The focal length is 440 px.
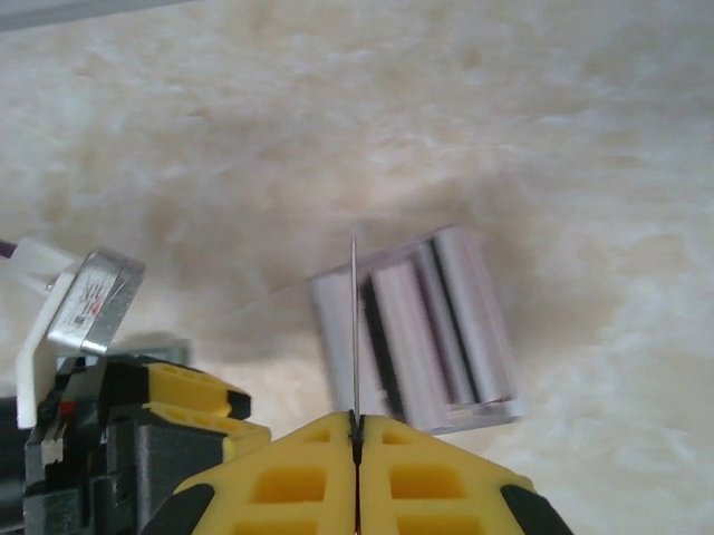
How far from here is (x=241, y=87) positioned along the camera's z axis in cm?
36.8

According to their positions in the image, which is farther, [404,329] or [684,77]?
[684,77]

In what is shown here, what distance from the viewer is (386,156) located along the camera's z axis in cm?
31.6

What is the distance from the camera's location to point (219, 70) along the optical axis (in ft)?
1.243

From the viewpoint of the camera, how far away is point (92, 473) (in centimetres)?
17.2

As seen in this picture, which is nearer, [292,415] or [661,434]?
[661,434]

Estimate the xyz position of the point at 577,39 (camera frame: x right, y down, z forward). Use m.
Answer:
(0.145, -0.153, 0.286)

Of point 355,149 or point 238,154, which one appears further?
point 238,154

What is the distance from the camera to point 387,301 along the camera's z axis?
23.1cm

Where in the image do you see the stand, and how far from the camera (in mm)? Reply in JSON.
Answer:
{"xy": [430, 329], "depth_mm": 227}

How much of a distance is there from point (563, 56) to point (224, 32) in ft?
0.917

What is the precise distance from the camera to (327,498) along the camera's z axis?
60 millimetres

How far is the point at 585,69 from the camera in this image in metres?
0.282

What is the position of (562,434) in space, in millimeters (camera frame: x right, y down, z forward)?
(120, 95, 254)

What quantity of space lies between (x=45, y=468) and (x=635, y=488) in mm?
284

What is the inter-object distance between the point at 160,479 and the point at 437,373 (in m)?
0.132

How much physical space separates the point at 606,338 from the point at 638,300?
2.9cm

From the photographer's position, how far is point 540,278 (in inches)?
10.68
